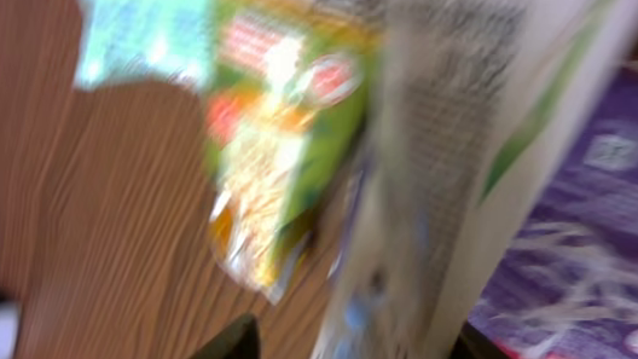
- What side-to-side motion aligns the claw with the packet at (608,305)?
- Something like 7.6 cm to the right.
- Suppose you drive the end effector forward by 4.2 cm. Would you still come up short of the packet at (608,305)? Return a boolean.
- false
